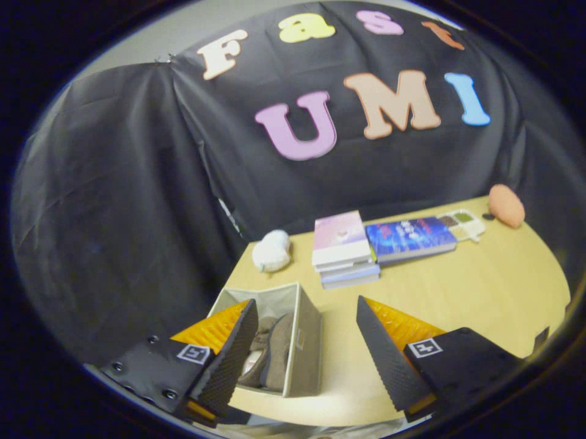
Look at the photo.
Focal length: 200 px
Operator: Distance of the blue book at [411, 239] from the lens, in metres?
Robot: 0.521 m
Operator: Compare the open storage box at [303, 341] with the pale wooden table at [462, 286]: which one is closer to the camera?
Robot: The open storage box
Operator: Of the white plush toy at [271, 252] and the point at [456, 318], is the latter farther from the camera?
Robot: No
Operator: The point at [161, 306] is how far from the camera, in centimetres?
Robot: 52.2 cm
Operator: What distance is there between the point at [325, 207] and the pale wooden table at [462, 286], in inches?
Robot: 27.6 in
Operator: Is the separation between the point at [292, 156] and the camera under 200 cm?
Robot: Yes
